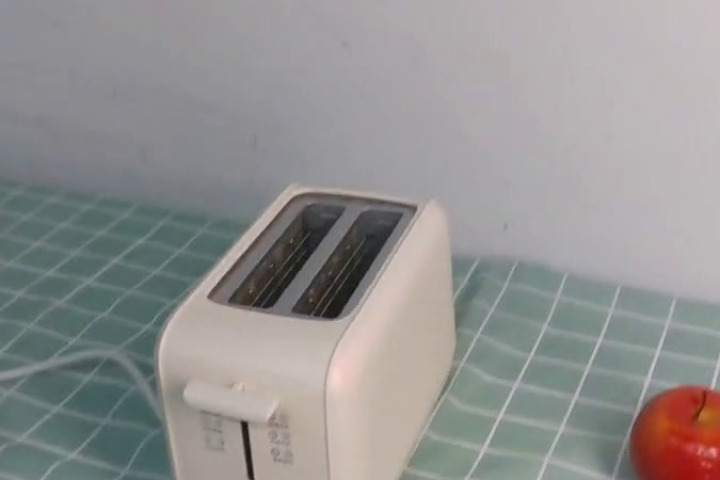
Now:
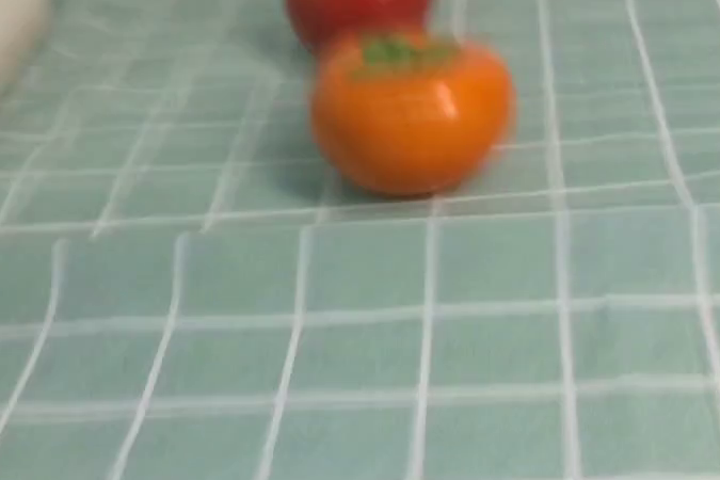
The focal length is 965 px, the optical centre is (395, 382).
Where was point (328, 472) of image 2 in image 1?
out of view
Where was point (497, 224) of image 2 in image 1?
out of view
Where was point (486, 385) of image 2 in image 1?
out of view
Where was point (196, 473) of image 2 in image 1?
out of view
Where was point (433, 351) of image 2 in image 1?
out of view
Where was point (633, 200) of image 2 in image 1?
out of view
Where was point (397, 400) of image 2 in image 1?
out of view
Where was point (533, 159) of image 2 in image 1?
out of view
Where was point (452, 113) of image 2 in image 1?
out of view
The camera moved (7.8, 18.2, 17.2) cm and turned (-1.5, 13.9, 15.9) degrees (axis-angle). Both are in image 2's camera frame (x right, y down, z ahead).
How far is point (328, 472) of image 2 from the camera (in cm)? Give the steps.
Same point in image 1: out of view, so can't triangulate
Estimated depth ≈ 31.1 cm
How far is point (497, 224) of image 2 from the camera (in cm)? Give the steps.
Same point in image 1: out of view, so can't triangulate
Estimated depth ≈ 40.6 cm
